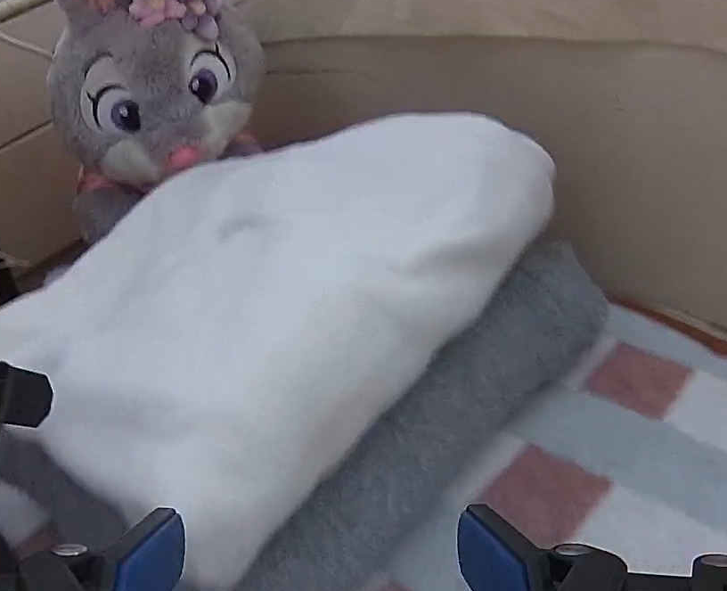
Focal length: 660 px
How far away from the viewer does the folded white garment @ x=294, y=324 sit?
29 cm
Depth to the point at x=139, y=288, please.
36 cm
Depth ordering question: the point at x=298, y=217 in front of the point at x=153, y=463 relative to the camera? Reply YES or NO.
NO
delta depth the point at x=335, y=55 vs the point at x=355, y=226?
31 cm
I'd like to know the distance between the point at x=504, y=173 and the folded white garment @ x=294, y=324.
17 cm
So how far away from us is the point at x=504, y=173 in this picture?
39 cm
